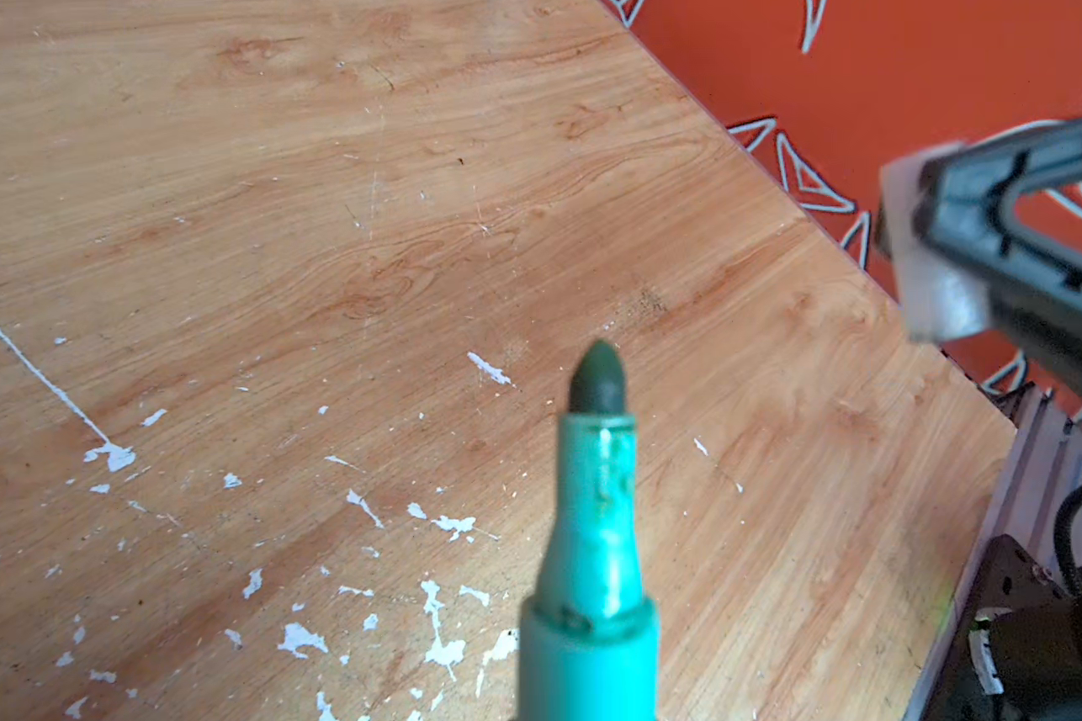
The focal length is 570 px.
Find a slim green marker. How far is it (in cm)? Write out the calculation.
Location: (591, 628)
Opposite edges: (521, 643), (657, 647)
Apparent size = √((657 − 521)² + (647 − 643)²) = 136 px
Actual size ≈ 1.4 cm
Depth = focal length × actual size / apparent size = 570 × 1.4 / 136 = 5.9 cm
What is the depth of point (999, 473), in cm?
45.9
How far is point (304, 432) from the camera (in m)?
0.272
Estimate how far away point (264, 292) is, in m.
0.297
